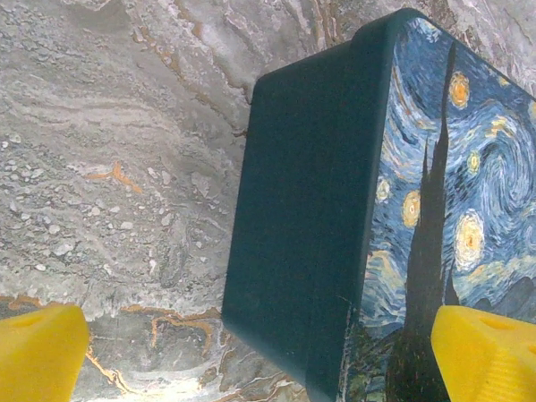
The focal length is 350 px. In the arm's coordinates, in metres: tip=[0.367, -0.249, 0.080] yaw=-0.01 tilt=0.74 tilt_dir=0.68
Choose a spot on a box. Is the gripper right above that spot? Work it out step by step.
Box: pixel (386, 210)
Going straight down, the gripper lands at: (171, 278)
Offset right in the picture ≈ 0.035 m
Offset up in the picture ≈ 0.029 m
Picture right, in the arm's axes = (cos(yaw), sin(yaw)) = (cos(-0.01), sin(-0.01)) = (1.000, -0.010)
Picture up, in the arm's axes = (-sin(yaw), cos(yaw)) = (0.010, 1.000)
Move = offset right × picture right + offset up × picture up = 0.035 × (1.000, -0.010) + 0.029 × (0.010, 1.000) = (0.035, 0.029) m
Goal = tip + move = (0.367, -0.249) + (0.035, 0.029) = (0.402, -0.220) m
Distance to move = √(0.035² + 0.029²) = 0.045 m
Lined up (within 0.02 m)? 0.045 ≥ 0.02, so no
